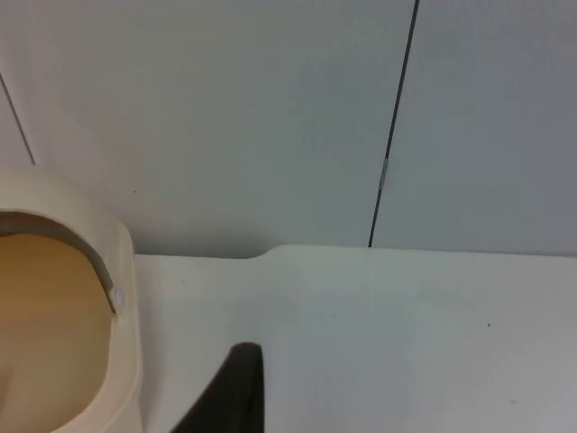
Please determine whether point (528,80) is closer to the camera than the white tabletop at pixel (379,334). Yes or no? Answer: Yes
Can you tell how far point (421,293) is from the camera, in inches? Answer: Looks like 27.1 inches.
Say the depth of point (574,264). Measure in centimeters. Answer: Point (574,264) sits about 73.1 centimeters away.
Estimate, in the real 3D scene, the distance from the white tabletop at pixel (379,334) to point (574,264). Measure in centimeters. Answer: Around 29.6 centimeters, point to point.
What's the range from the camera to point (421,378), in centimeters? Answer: Around 59.8 centimeters.
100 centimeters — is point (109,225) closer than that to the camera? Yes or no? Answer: Yes
